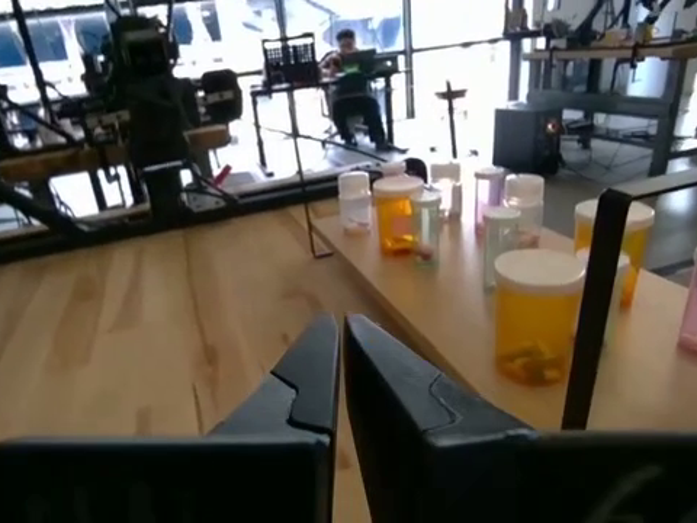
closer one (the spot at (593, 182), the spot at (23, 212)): The spot at (23, 212)
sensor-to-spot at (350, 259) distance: 0.45 m
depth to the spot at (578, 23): 3.35 m
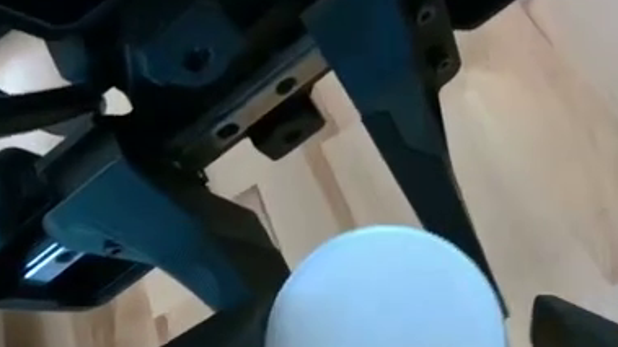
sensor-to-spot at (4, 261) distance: 0.14 m
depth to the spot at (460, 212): 0.14 m
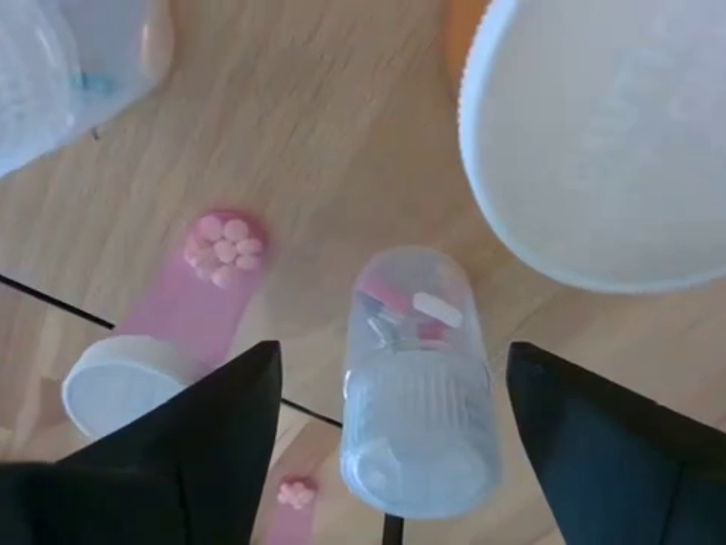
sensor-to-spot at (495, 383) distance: 0.26 m
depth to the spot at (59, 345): 0.26 m
